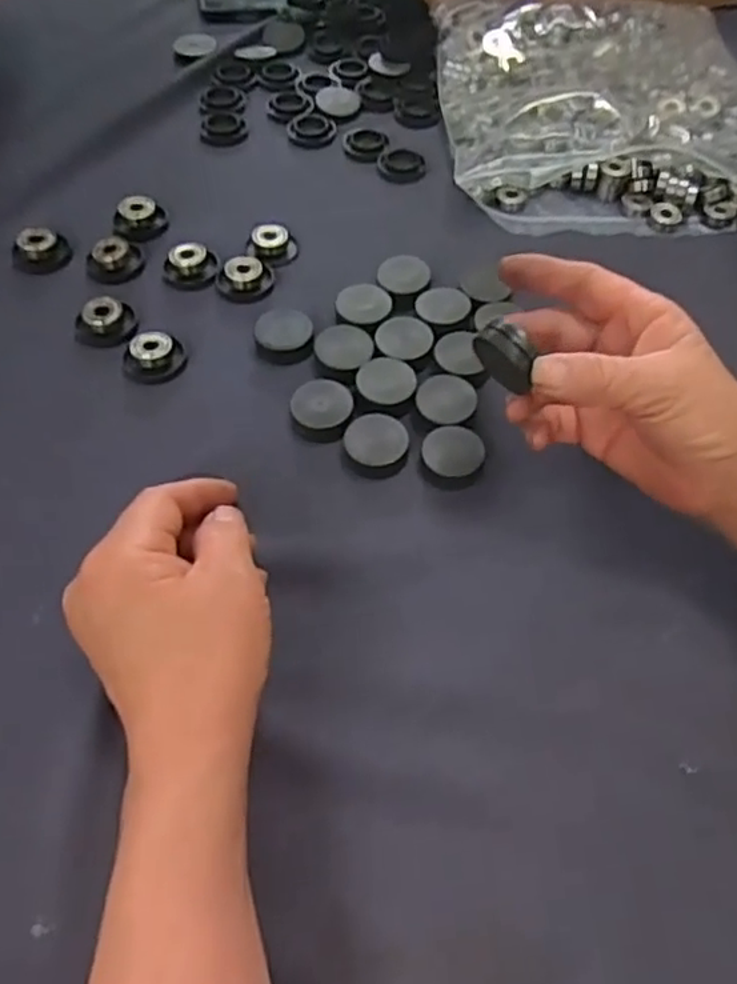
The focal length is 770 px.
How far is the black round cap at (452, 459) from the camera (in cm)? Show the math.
Edge pixels: (419, 455), (486, 455)
Physical size ~ 3.4 cm
Apparent size = 486 - 419 = 67 px
Depth = focal length * physical size / apparent size = 770 * 3.4 / 67 = 39.1 cm
